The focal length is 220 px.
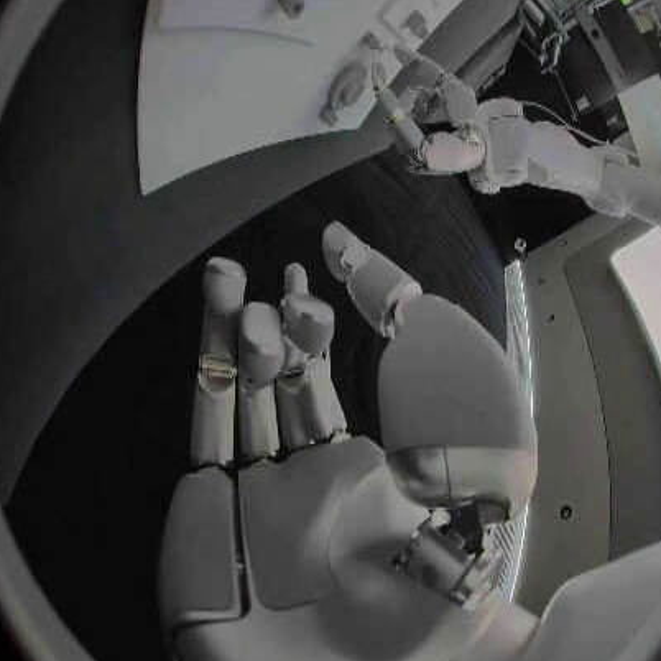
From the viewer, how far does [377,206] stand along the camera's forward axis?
1.131 m

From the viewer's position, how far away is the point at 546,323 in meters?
1.594

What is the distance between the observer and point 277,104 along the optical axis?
0.171 metres

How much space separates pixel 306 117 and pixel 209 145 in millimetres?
135

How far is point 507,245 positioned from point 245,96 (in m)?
3.130

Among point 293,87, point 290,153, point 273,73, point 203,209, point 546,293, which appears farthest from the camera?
point 546,293

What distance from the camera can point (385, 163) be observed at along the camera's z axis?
1285 millimetres

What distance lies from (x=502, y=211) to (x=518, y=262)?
0.582 metres

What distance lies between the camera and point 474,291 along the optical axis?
157.9cm

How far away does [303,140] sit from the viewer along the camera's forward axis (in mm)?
280

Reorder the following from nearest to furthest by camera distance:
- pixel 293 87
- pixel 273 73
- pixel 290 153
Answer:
1. pixel 273 73
2. pixel 293 87
3. pixel 290 153

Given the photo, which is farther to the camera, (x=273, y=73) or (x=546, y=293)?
(x=546, y=293)

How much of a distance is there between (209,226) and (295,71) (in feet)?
0.619

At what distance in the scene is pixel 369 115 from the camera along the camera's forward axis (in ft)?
1.164

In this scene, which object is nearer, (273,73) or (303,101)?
(273,73)

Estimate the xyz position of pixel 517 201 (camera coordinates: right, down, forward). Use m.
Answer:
(2.282, -1.251, 1.888)

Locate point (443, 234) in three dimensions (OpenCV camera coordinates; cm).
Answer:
(86.7, -59.2, 148.3)

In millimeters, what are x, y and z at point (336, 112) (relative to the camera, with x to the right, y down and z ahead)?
(3, -227, 231)

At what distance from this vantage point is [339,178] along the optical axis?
1.020 meters

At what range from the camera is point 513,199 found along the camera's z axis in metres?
1.906

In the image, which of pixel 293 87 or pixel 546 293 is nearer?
pixel 293 87

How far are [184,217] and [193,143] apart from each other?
91mm

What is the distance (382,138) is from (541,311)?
8.054ft
